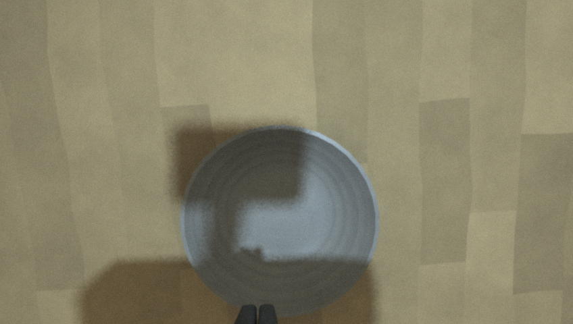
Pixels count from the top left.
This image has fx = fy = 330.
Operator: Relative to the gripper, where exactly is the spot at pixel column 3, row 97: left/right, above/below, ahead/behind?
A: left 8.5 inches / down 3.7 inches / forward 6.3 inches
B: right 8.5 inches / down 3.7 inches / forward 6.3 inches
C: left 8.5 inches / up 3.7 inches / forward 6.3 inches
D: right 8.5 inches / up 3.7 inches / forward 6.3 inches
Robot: C
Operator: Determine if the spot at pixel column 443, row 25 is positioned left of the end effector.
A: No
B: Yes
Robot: A
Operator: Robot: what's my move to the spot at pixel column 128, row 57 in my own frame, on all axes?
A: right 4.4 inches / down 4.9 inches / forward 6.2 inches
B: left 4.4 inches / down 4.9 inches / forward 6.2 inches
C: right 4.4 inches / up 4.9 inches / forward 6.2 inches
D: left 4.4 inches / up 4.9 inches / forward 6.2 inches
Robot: D
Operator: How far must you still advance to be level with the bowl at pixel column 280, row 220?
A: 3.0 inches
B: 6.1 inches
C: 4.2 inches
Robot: B
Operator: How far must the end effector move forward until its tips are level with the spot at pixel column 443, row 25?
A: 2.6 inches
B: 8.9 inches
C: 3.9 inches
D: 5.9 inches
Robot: D
